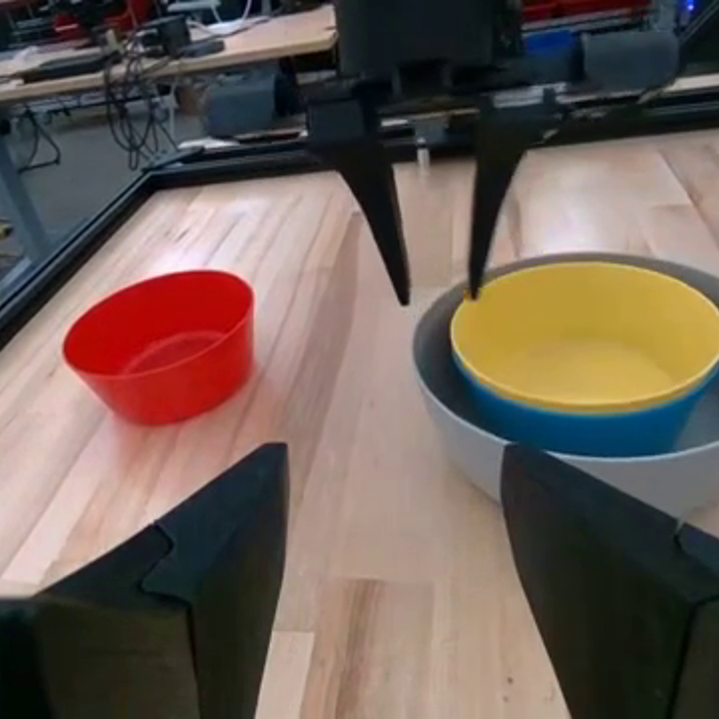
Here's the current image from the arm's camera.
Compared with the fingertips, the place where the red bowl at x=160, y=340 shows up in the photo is higher.
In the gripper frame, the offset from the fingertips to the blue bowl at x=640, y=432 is 10.8 centimeters to the right, 5.7 centimeters down and 13.5 centimeters forward.
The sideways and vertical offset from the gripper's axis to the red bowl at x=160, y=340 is 13.4 centimeters to the left and 7.9 centimeters down.
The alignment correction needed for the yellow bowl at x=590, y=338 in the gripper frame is 12.0 centimeters to the right and 4.7 centimeters down.
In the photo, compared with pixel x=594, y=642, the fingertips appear higher.
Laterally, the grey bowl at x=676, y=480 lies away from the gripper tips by 11.1 centimeters to the right.
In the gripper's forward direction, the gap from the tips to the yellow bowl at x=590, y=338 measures 22.8 centimeters.
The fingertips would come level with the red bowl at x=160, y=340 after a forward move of 32.4 centimeters.
